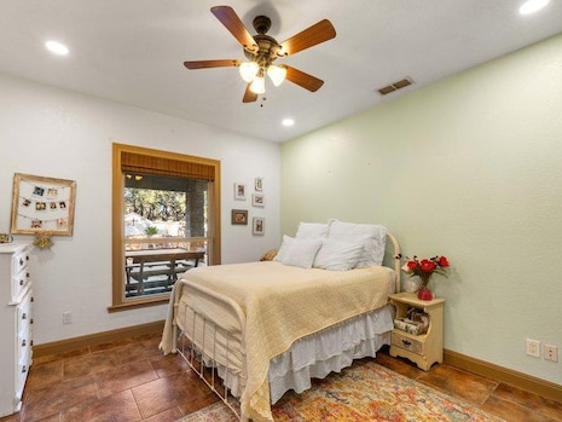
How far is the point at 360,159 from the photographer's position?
3.52m

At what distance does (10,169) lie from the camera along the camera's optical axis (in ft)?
8.07

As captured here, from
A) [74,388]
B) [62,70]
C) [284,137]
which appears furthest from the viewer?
[284,137]

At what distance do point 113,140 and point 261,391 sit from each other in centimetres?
287

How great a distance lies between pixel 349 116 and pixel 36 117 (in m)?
3.35

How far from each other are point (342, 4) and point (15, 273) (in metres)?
2.81

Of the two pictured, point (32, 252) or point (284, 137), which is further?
point (284, 137)

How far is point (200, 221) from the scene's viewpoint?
3.82 m

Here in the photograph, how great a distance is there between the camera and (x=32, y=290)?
8.10ft

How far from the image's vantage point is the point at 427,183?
9.52 ft

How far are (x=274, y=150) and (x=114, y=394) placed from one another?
3676mm

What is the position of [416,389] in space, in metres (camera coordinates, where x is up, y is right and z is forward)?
(-1.37, 1.02, 2.18)

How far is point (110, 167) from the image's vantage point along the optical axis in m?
3.01

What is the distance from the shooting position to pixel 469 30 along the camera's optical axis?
217 centimetres

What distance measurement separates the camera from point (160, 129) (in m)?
3.37

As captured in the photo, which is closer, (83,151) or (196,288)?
(196,288)

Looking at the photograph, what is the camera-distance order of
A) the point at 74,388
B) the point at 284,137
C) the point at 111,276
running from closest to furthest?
the point at 74,388, the point at 111,276, the point at 284,137

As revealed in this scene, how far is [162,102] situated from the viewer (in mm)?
3086

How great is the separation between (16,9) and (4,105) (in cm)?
111

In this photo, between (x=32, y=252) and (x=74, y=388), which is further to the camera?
(x=32, y=252)

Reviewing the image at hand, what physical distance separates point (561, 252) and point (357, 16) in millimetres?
2197

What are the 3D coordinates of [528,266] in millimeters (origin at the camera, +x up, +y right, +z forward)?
(-434, 1888, 2296)

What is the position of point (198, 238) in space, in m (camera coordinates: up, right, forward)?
(-0.38, -1.12, 3.75)
